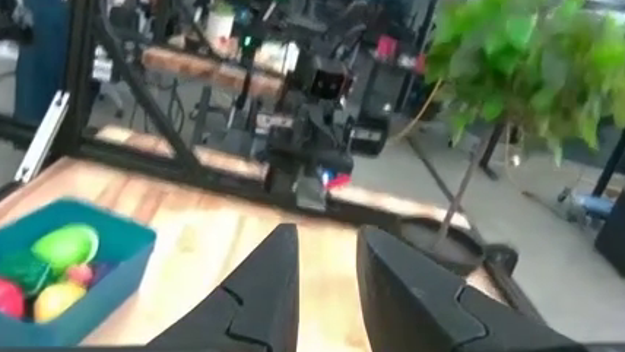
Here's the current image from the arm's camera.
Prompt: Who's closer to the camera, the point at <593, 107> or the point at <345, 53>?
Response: The point at <593, 107>.

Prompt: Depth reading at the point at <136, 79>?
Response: 0.767 meters.

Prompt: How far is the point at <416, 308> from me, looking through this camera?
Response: 0.072 meters.

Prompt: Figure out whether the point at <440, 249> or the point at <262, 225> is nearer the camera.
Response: The point at <440, 249>.

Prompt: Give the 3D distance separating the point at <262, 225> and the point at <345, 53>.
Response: 0.289 meters.

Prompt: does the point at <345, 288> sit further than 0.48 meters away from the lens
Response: Yes.

